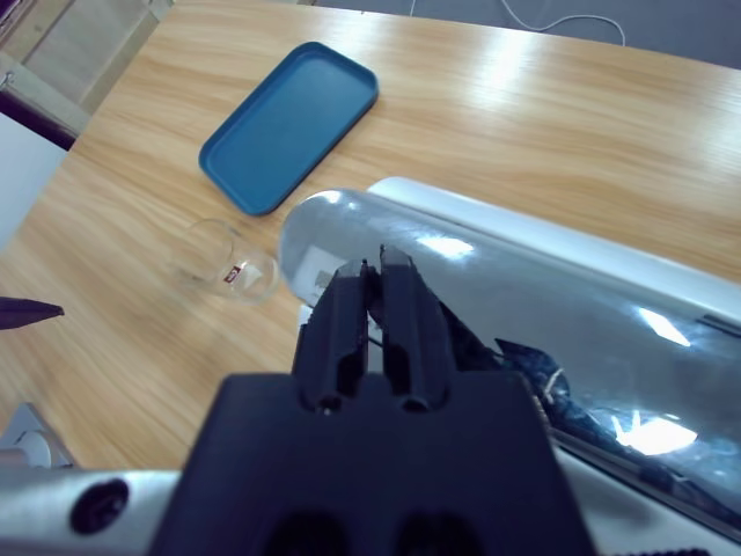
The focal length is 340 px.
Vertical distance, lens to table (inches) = 12.4
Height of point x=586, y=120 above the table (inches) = 0.0
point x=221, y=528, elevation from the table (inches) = 10.8
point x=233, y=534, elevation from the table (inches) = 10.8
